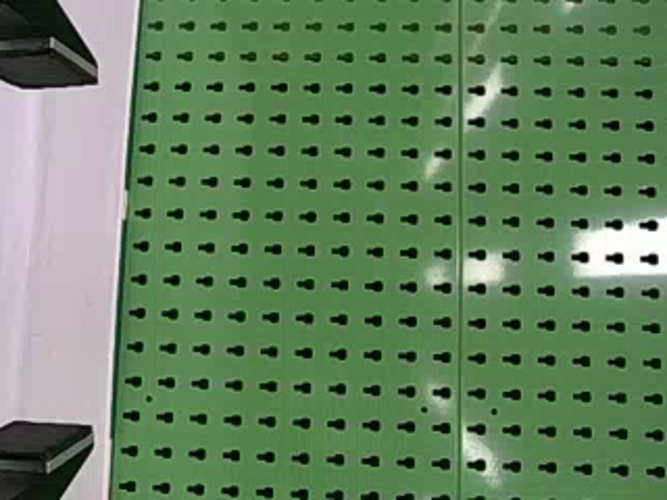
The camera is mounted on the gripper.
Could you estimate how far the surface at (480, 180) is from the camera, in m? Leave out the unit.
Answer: 0.676
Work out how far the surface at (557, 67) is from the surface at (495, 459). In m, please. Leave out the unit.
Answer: 0.587
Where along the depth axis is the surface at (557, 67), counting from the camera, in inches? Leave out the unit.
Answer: 27.4
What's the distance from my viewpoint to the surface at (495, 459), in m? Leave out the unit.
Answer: 0.640
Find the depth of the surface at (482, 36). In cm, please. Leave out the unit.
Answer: 70.1
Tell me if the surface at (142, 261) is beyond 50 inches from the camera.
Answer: nope
